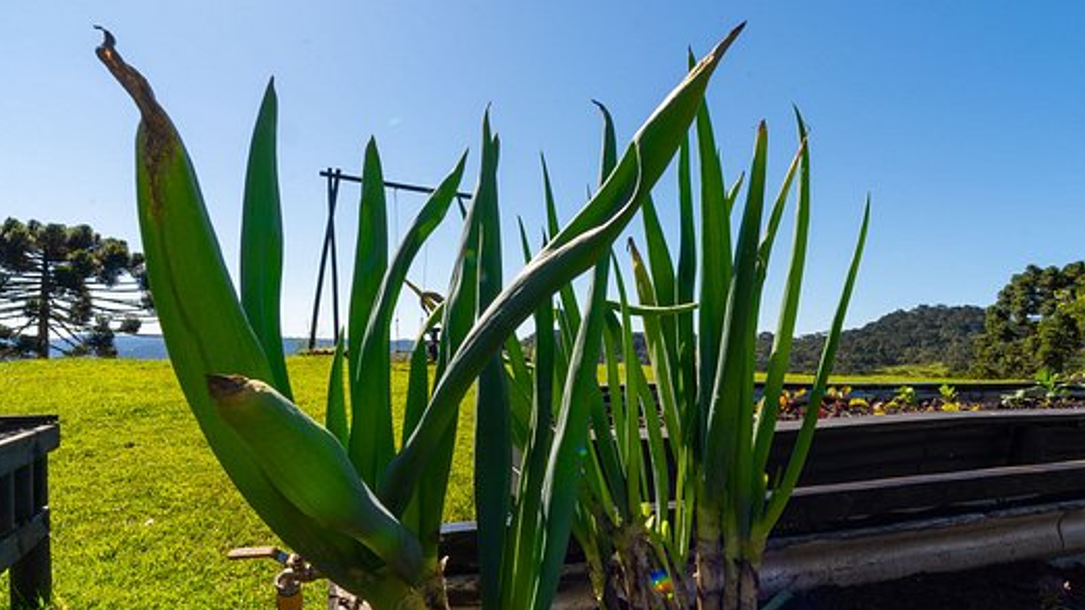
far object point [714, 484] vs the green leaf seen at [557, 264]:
point [714, 484]
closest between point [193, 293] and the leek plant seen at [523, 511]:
point [193, 293]
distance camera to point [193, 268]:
18.2 inches
